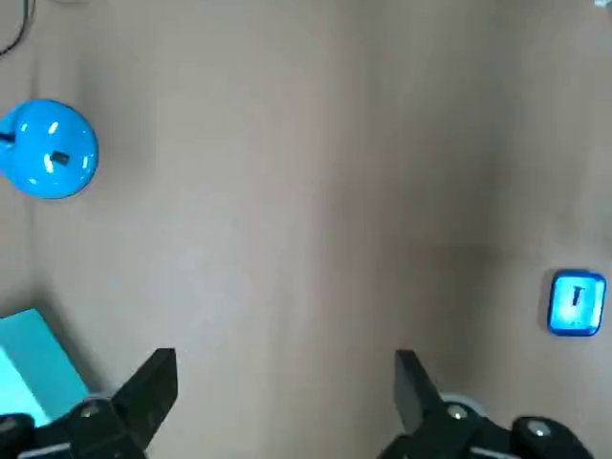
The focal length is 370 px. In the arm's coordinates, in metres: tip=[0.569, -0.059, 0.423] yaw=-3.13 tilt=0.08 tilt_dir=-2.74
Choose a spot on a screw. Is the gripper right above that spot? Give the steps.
Screw: pixel (538, 427)
Going straight down, the gripper lands at: (286, 241)
Error right in the picture ≈ 0.060 m
Error up in the picture ≈ 0.010 m (measured in the arm's xy plane; from this camera angle, the point appears below the landing spot)
Picture right, in the arm's axes = (cos(yaw), sin(yaw)) = (cos(-3.13), sin(-3.13)) = (-1.000, -0.012)
Picture up, in the arm's axes = (-sin(yaw), cos(yaw)) = (0.012, -1.000)
Move = error right × picture right + error up × picture up = 0.060 × (-1.000, -0.012) + 0.010 × (0.012, -1.000) = (-0.060, -0.011) m
Target = tip + move = (0.569, -0.059) + (-0.060, -0.011) = (0.509, -0.070) m
Length of the move = √((-0.060)² + (-0.011)²) = 0.061 m
Lined up (within 0.02 m)? 0.061 ≥ 0.02, so no
